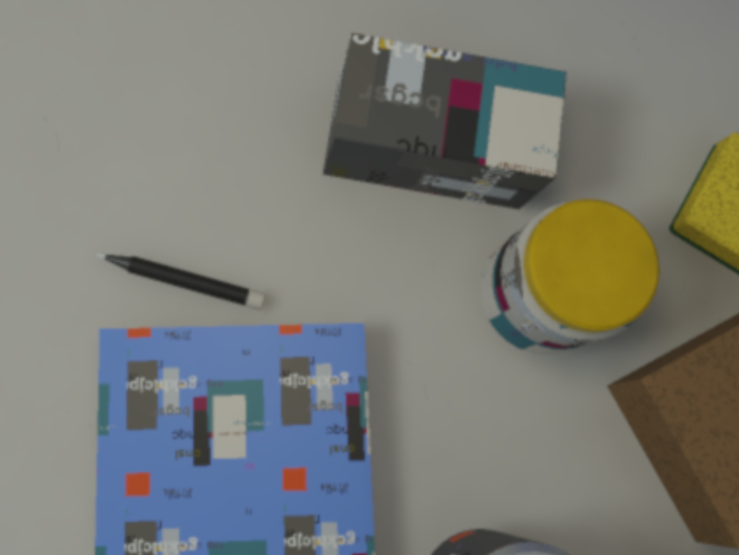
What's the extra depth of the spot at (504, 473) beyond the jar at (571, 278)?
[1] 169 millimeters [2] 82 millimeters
2

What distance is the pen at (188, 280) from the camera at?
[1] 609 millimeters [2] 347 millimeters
1

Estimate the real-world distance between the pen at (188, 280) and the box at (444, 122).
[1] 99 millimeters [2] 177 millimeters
2

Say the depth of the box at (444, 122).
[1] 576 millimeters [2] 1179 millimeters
1

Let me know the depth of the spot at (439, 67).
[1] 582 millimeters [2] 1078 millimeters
1

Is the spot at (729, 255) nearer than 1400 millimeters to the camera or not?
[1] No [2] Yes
2

